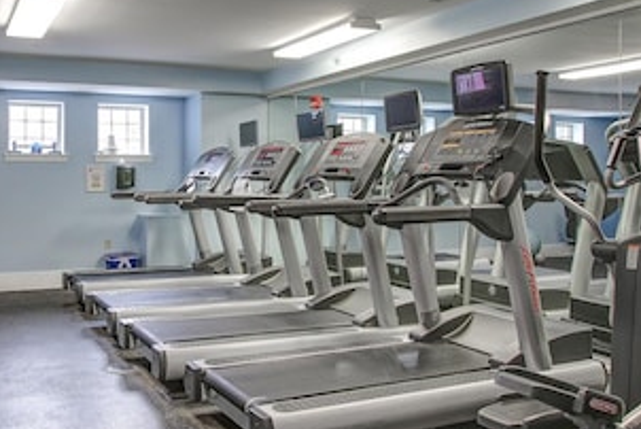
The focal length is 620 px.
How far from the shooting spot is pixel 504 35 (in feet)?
16.8

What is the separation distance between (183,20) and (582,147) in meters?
3.24

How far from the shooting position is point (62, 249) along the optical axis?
6952 mm

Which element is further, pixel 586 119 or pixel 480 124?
pixel 586 119

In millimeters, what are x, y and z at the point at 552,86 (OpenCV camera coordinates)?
(1740, -1018, 5334)

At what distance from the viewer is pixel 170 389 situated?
366 cm

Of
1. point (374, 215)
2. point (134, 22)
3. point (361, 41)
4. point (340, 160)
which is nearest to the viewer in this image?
point (374, 215)

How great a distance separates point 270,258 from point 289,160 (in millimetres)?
1997

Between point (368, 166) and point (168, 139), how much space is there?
177 inches

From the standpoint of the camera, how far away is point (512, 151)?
9.91 ft

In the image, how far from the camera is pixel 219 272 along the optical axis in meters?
6.54

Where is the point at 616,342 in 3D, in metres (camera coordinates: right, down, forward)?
(1.02, 0.45, 2.55)

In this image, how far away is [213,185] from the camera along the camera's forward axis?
577 cm

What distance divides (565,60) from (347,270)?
2.48m

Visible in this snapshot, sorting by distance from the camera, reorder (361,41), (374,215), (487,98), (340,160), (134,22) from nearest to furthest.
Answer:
(374,215) < (487,98) < (340,160) < (134,22) < (361,41)

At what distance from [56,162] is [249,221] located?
2552 millimetres

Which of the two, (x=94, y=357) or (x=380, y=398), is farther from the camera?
(x=94, y=357)

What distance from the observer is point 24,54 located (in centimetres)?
618

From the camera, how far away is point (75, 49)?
6149mm

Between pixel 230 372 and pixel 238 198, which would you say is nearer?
pixel 230 372

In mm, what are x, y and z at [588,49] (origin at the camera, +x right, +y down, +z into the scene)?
(1897, -1225, 5067)

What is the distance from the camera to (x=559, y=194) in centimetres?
272

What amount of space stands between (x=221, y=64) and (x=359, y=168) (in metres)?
3.92
